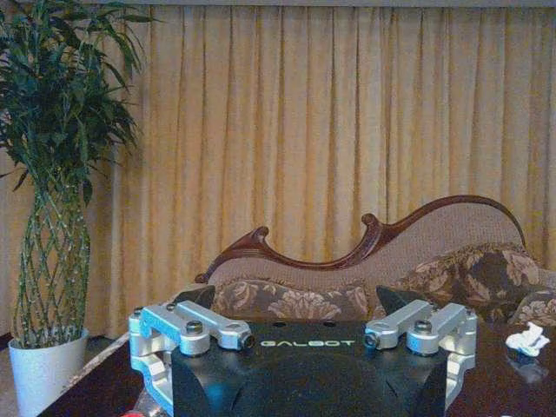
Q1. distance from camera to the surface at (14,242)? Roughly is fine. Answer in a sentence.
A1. I'd estimate 2.3 m.

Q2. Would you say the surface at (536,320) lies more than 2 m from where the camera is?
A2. no

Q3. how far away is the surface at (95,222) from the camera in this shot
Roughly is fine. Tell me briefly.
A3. 2.3 m from the camera.

